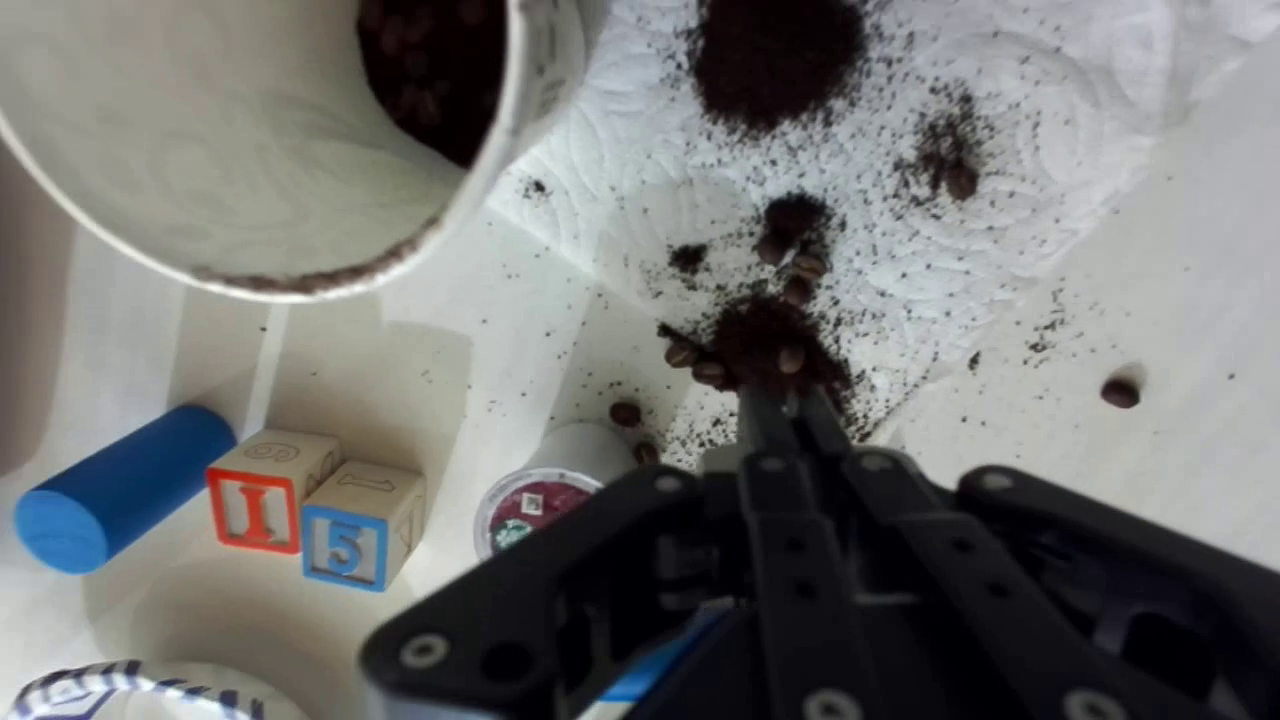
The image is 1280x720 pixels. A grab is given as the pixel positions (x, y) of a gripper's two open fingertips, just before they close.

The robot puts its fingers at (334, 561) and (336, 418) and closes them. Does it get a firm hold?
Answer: Yes

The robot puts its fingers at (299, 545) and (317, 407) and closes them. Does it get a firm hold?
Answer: Yes

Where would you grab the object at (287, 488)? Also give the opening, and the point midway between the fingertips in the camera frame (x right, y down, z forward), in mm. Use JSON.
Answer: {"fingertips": [[321, 414], [412, 571]], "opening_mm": 67, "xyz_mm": [-98, 47, 260]}

